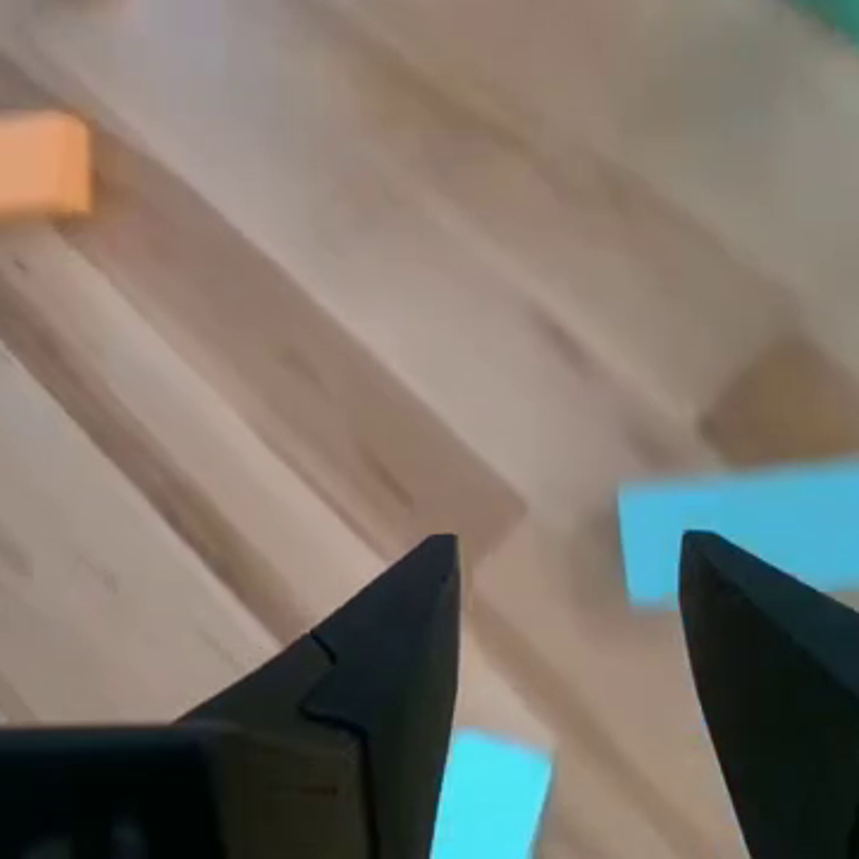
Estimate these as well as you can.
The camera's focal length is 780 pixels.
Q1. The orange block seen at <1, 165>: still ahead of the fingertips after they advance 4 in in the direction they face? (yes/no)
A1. Yes.

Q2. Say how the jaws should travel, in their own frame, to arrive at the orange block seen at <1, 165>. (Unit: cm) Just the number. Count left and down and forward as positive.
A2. 18.1, -4.9, 17.6

